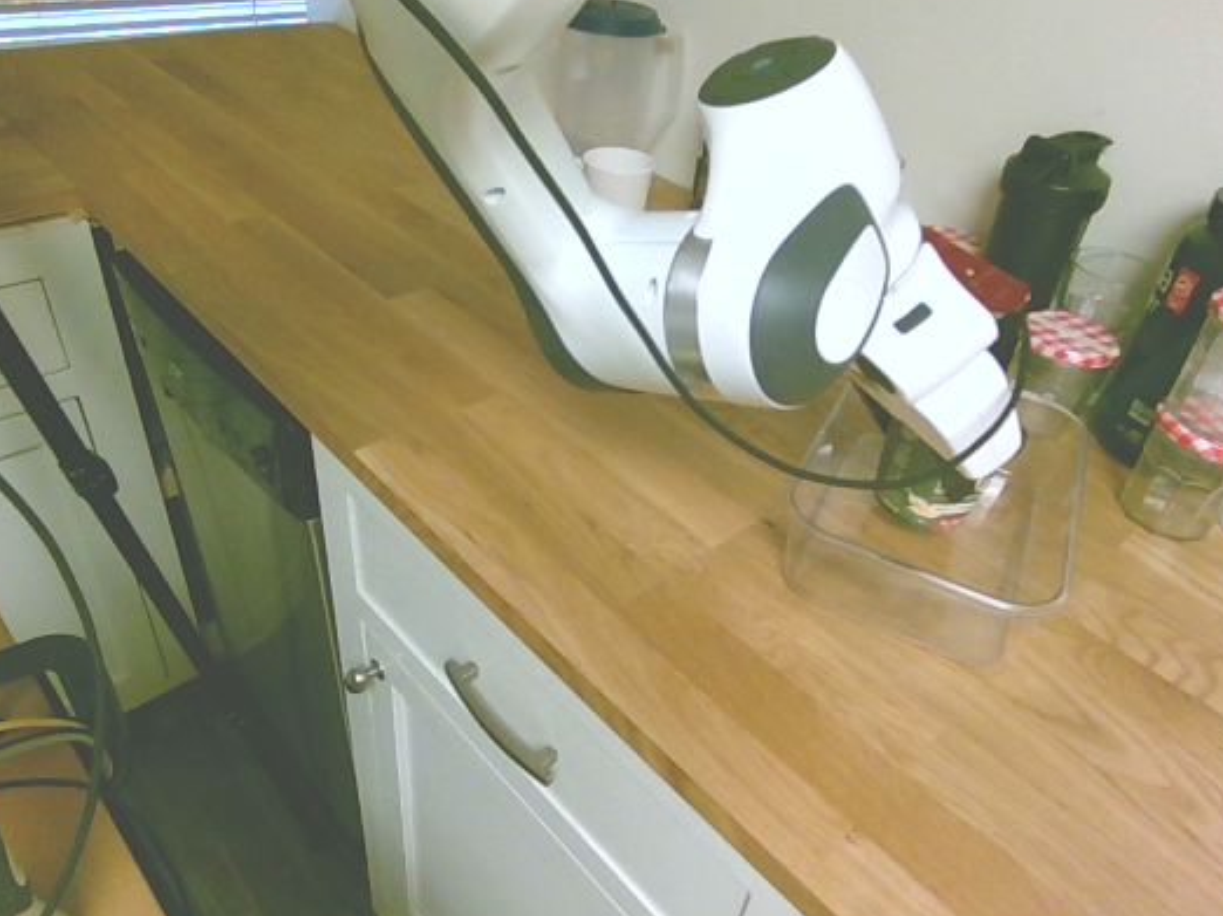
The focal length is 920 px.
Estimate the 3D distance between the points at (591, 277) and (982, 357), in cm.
21.7
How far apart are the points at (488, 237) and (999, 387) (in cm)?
28.3
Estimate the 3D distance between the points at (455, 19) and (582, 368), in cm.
22.2
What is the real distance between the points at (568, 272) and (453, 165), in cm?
8.5
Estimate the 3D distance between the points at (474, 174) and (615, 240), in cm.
8.6
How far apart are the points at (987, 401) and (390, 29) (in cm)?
35.4
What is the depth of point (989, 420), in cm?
50.4
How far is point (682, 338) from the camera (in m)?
0.43
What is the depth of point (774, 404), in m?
0.43
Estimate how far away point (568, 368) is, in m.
0.50
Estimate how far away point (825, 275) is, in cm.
40.4
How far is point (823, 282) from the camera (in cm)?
40.4
